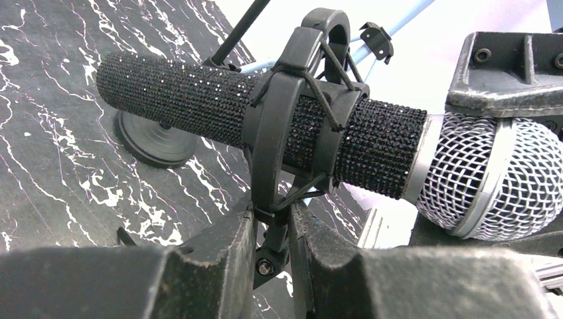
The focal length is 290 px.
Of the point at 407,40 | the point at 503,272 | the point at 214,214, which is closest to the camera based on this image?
the point at 503,272

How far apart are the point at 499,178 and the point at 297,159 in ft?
0.264

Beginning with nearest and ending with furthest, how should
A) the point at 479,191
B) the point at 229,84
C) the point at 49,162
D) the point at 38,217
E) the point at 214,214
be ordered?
the point at 479,191 → the point at 229,84 → the point at 38,217 → the point at 49,162 → the point at 214,214

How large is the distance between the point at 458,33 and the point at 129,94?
66.6cm

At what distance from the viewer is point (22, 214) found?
0.251 m

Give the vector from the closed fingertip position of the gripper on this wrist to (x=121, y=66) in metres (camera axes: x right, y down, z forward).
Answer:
(-0.087, -0.073, 0.015)

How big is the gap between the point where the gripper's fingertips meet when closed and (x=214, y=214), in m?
0.274

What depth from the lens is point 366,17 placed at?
2.148ft

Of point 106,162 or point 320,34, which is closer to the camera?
point 320,34

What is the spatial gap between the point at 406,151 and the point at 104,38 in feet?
1.555

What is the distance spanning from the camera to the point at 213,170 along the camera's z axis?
1.466ft

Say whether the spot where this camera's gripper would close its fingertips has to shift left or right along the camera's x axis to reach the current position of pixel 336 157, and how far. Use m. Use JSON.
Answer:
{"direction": "right", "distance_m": 0.030}

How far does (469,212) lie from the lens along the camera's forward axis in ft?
0.367

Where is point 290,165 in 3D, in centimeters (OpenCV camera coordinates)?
(0.7, 0.2, 14.2)

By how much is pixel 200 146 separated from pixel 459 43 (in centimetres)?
56.6

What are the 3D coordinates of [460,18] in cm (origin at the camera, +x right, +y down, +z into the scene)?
(37.5, -29.1, 57.6)

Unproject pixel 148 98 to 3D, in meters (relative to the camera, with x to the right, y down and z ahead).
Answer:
(-0.071, -0.035, 0.159)

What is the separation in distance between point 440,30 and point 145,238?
67.3 cm

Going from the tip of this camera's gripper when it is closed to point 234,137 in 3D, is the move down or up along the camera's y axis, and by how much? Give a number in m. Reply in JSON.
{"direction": "up", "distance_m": 0.030}

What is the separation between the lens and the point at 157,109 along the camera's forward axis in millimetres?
159

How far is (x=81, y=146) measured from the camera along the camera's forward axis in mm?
319

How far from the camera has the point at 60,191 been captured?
0.281 metres

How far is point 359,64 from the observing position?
1.554 feet

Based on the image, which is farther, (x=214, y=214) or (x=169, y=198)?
(x=214, y=214)

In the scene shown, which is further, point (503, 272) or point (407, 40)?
point (407, 40)

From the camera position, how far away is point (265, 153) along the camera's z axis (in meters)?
0.111

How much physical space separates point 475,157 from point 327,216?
0.521m
